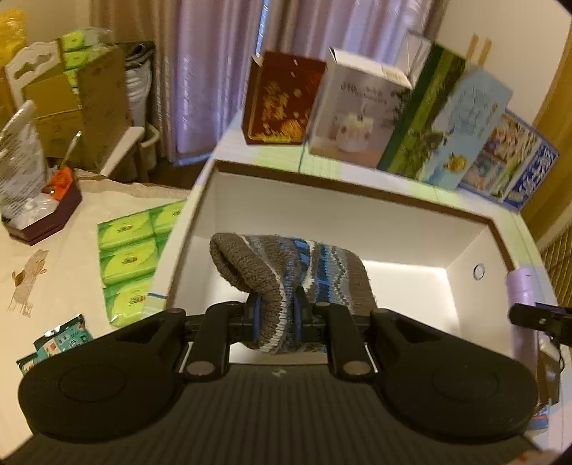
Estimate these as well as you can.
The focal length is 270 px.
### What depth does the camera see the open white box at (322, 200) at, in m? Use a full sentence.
The open white box at (322, 200) appears at a camera distance of 0.252 m.

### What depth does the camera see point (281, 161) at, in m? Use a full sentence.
Point (281, 161) appears at a camera distance of 0.432 m.

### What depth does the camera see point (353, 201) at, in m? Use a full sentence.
Point (353, 201) appears at a camera distance of 0.253 m.

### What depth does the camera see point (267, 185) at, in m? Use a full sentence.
Point (267, 185) appears at a camera distance of 0.240 m.

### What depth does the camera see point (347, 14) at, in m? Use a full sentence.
Point (347, 14) appears at a camera distance of 0.873 m.

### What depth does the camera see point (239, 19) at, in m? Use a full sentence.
Point (239, 19) appears at a camera distance of 0.911 m.

